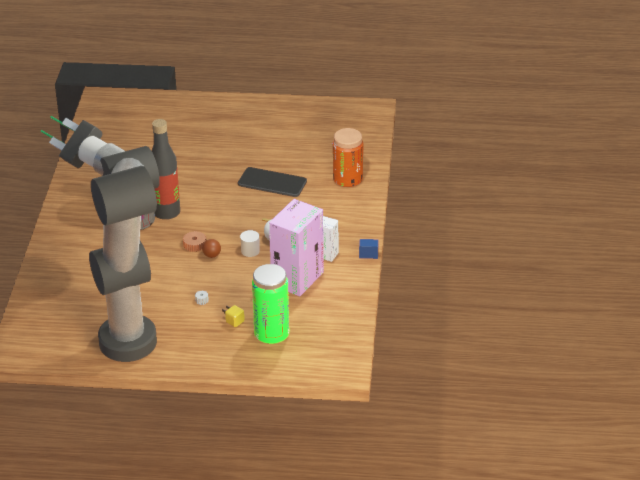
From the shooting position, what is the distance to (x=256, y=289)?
3.251 meters

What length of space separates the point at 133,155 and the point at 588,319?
1623 mm

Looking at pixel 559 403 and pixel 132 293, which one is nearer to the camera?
pixel 132 293

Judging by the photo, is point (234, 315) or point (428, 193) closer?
point (234, 315)

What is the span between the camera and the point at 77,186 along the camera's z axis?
3747 millimetres

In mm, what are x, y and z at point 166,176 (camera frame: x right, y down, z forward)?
(-325, -134, 3579)

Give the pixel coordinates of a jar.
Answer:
[347, 157]

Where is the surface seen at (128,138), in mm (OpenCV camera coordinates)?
(-441, -234, 3892)

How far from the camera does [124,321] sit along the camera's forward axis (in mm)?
3252

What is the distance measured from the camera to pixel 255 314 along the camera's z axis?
3296 mm

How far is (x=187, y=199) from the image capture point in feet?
12.155

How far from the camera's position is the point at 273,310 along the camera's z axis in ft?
10.724

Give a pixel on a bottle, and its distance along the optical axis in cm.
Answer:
[166,173], 357.5 cm

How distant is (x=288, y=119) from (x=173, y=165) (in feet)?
1.499

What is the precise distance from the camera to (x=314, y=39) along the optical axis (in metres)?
5.608

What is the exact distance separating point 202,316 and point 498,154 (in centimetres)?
189.8

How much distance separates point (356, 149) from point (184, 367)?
2.251ft

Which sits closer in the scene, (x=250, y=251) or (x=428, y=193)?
(x=250, y=251)

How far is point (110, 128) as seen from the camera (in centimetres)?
392.5
